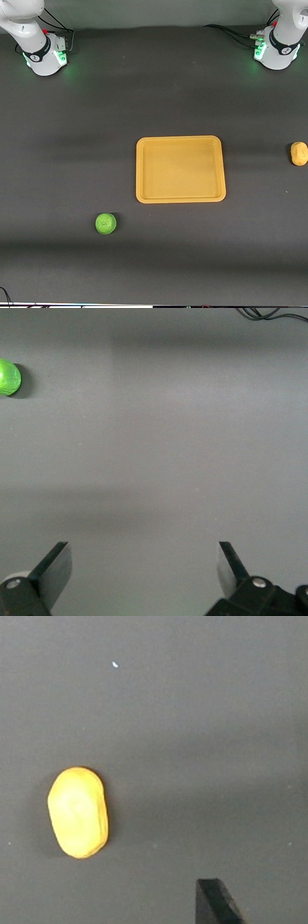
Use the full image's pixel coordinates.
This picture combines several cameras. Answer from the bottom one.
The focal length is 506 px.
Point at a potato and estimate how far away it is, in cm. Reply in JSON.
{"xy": [78, 812], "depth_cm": 49.1}
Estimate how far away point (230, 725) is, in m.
0.53
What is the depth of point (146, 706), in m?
0.53
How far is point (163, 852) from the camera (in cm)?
55.6
